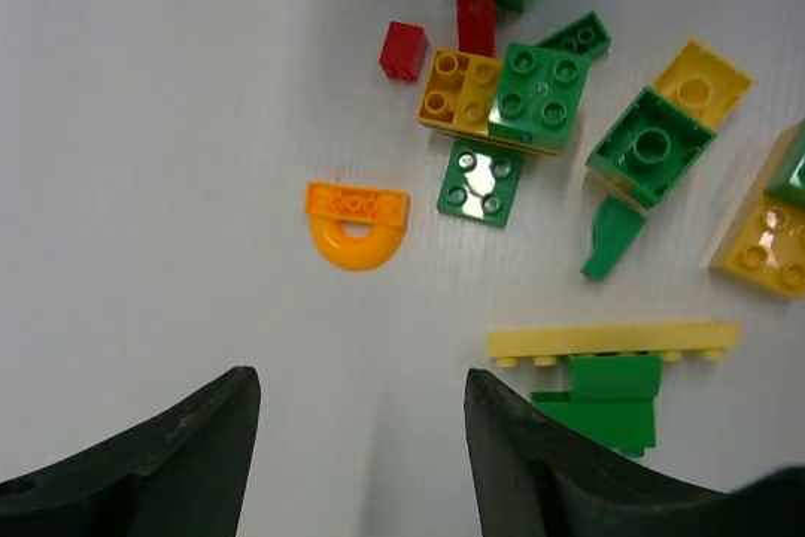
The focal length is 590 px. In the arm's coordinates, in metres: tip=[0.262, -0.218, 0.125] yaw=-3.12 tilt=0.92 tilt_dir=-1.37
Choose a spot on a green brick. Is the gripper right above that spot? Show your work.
Green brick: pixel (482, 181)
Where the gripper would land: (431, 355)
Error right in the picture ≈ 0.025 m
Error up in the picture ≈ 0.078 m
Picture right, in the arm's axes = (cos(yaw), sin(yaw)) = (cos(-3.12), sin(-3.12)) = (-1.000, -0.022)
Picture up, in the arm's axes = (-sin(yaw), cos(yaw)) = (0.022, -1.000)
Move = error right × picture right + error up × picture up = 0.025 × (-1.000, -0.022) + 0.078 × (0.022, -1.000) = (-0.023, -0.079) m
Goal = tip + move = (0.262, -0.218) + (-0.023, -0.079) = (0.239, -0.297) m
Distance to move = √((-0.023)² + (-0.079)²) = 0.082 m
Lined up (within 0.02 m)? 0.082 ≥ 0.02, so no
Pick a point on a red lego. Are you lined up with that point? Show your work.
Red lego: pixel (404, 46)
Where the gripper would land: (431, 355)
Error right in the picture ≈ -0.008 m
Error up in the picture ≈ 0.138 m
Picture right, in the arm's axes = (cos(yaw), sin(yaw)) = (cos(-3.12), sin(-3.12)) = (-1.000, -0.022)
Picture up, in the arm's axes = (-sin(yaw), cos(yaw)) = (0.022, -1.000)
Move = error right × picture right + error up × picture up = -0.008 × (-1.000, -0.022) + 0.138 × (0.022, -1.000) = (0.011, -0.138) m
Goal = tip + move = (0.262, -0.218) + (0.011, -0.138) = (0.273, -0.356) m
Distance to move = √(0.011² + (-0.138)²) = 0.138 m
Lined up (within 0.02 m)? 0.138 ≥ 0.02, so no
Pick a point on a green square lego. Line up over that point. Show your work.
Green square lego: pixel (653, 143)
Where the gripper would land: (431, 355)
Error right in the picture ≈ 0.091 m
Error up in the picture ≈ 0.083 m
Picture right, in the arm's axes = (cos(yaw), sin(yaw)) = (cos(-3.12), sin(-3.12)) = (-1.000, -0.022)
Picture up, in the arm's axes = (-sin(yaw), cos(yaw)) = (0.022, -1.000)
Move = error right × picture right + error up × picture up = 0.091 × (-1.000, -0.022) + 0.083 × (0.022, -1.000) = (-0.089, -0.085) m
Goal = tip + move = (0.262, -0.218) + (-0.089, -0.085) = (0.173, -0.303) m
Distance to move = √((-0.089)² + (-0.085)²) = 0.123 m
Already lined up (within 0.02 m)? 0.123 ≥ 0.02, so no
